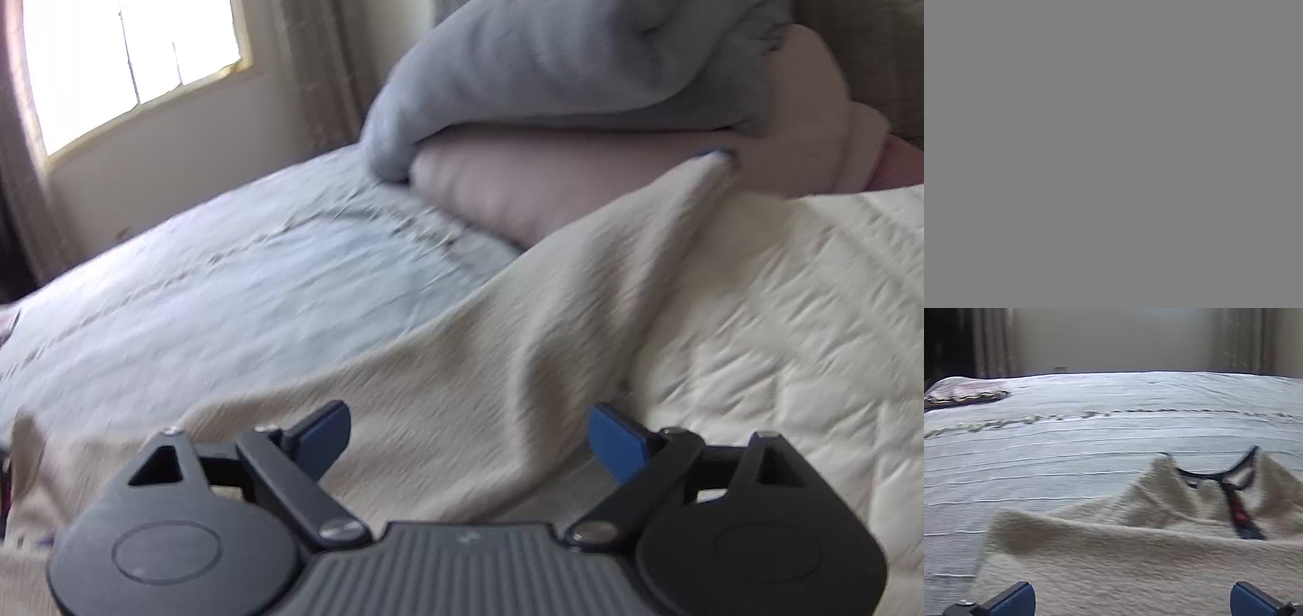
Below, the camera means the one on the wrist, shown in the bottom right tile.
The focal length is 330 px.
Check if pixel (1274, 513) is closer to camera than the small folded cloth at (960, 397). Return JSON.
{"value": true}
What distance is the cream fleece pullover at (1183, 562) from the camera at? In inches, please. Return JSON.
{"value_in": 10.2}
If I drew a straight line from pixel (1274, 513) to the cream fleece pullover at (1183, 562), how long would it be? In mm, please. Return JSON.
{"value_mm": 145}
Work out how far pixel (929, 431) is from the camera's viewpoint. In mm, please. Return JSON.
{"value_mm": 696}
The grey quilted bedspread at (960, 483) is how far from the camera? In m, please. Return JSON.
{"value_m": 0.446}
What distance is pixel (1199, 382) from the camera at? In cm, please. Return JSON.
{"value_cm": 114.1}
